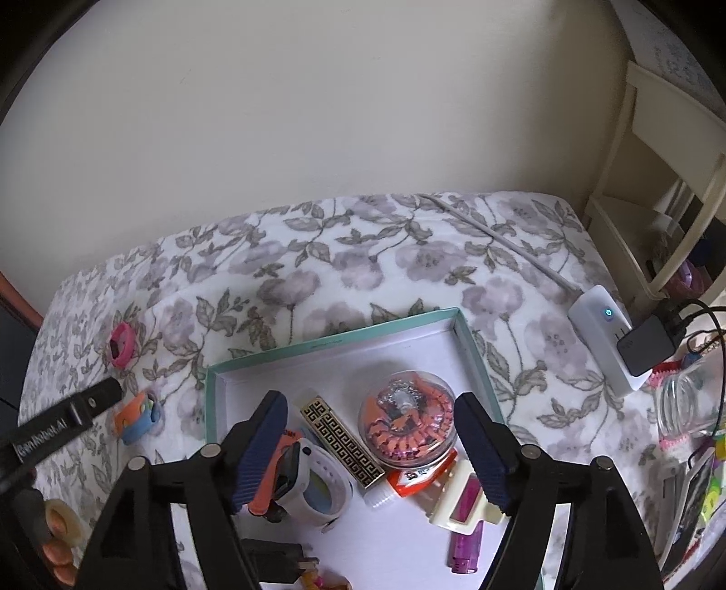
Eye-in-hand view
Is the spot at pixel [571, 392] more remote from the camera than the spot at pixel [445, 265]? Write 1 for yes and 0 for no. 0
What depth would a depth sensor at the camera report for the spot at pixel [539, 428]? 19.2 centimetres
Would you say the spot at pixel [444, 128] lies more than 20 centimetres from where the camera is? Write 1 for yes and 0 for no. 1
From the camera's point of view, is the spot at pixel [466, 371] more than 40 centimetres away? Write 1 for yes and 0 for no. 0
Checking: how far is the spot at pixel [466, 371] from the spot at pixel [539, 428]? 8.5 centimetres
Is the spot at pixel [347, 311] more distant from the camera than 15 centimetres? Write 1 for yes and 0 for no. 1
